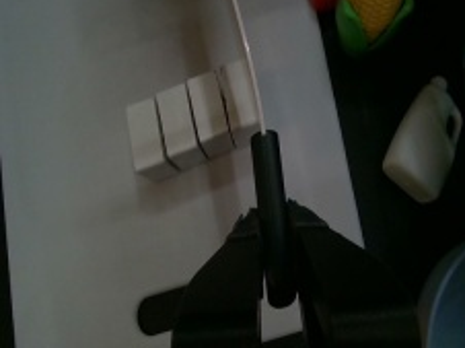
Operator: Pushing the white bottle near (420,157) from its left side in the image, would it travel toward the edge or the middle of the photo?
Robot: The edge
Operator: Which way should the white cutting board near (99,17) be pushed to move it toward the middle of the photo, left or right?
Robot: Right
